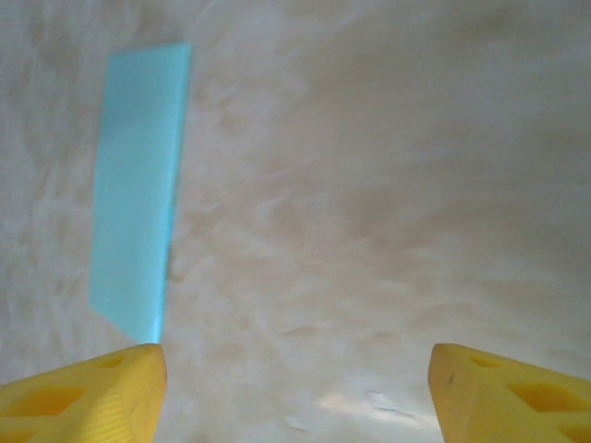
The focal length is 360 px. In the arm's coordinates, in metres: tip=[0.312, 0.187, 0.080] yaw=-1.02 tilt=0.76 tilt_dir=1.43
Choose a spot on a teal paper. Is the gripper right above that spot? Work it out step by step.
Teal paper: at (146, 82)
Going straight down, the gripper lands at: (395, 310)
Gap right in the image ≈ -0.168 m
Gap up in the image ≈ 0.132 m
Image right, in the arm's axes = (cos(yaw), sin(yaw)) = (cos(-1.02), sin(-1.02)) = (0.523, -0.852)
Image up, in the arm's axes = (-sin(yaw), cos(yaw)) = (0.852, 0.523)
Move = gap right * image right + gap up * image up = -0.168 * (0.523, -0.852) + 0.132 * (0.852, 0.523) = (0.025, 0.212) m
Target = tip + move = (0.312, 0.187) + (0.025, 0.212) = (0.337, 0.399) m
Distance to move = sqrt(0.025^2 + 0.212^2) = 0.213 m
Lined up (within 0.02 m)? 0.213 >= 0.02, so no
